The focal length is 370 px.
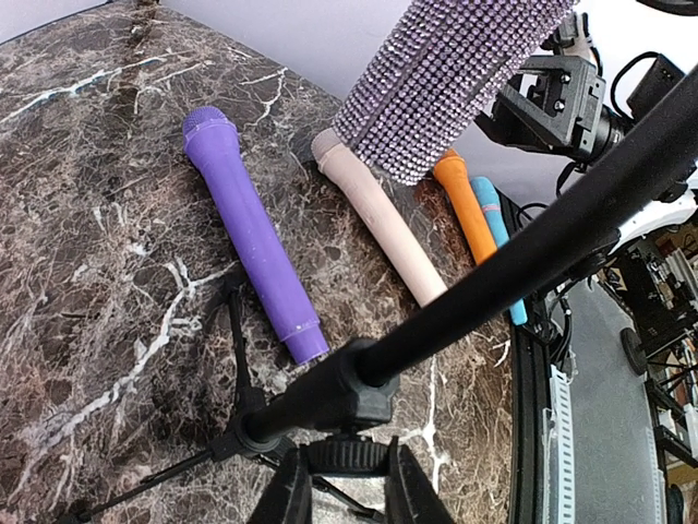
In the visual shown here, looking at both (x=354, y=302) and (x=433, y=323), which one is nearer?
(x=433, y=323)

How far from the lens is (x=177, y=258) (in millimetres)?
255

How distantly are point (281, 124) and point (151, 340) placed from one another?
292 millimetres

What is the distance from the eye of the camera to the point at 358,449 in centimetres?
8.5

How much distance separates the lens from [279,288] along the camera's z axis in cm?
25.2

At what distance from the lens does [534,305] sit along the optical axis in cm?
45.1

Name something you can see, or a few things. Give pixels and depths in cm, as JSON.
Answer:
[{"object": "microphone", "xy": [458, 76], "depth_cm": 9.0}, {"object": "ribbed black knob", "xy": [347, 454], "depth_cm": 8.4}]

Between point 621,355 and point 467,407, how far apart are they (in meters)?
0.518

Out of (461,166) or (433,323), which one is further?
(461,166)

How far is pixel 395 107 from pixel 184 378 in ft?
0.645

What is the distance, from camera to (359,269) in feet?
1.130

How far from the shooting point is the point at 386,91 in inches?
3.93

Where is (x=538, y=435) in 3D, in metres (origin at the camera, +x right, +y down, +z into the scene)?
(0.218, 0.188, 0.342)

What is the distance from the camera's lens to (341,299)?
314mm

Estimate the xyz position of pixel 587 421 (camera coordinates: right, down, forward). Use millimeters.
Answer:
(338, 217, 402)

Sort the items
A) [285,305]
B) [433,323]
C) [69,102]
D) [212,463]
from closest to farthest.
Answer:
[433,323]
[212,463]
[285,305]
[69,102]

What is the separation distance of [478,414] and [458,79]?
0.313m

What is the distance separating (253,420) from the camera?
0.474 ft
